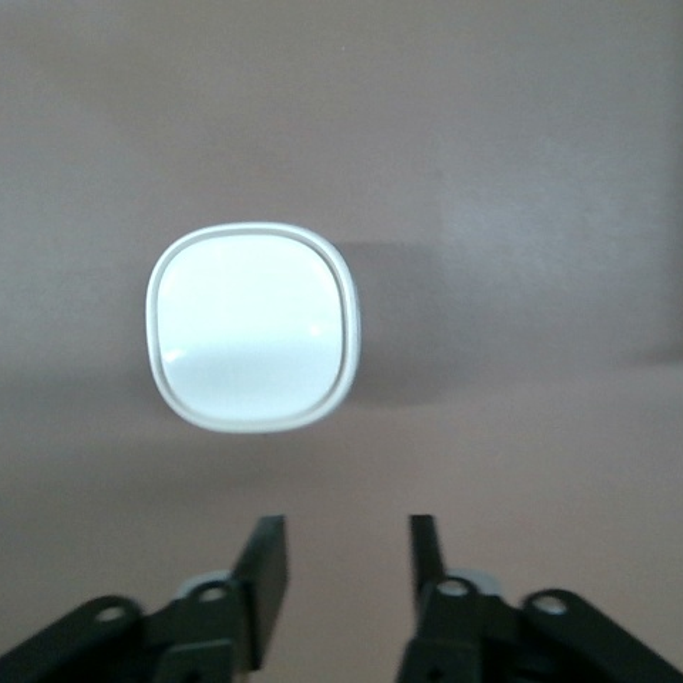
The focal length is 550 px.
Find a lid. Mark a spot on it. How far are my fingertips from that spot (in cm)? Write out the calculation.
Where the fingertips would meet: at (351, 530), depth ≈ 15.5 cm
Lid: at (252, 302), depth ≈ 32.6 cm
Forward = object depth - fingertip depth = 32.6 - 15.5 = 17.1 cm
Right of the fingertips ≈ -7.0 cm
Down from the fingertips ≈ -7.7 cm
Distance = sqrt(forward^2 + right^2 + down^2) = sqrt(17.1^2 + (-7.0)^2 + (-7.7)^2) = 20.0 cm
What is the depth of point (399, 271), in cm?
45.4
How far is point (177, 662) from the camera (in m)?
0.08
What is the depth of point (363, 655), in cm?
48.9
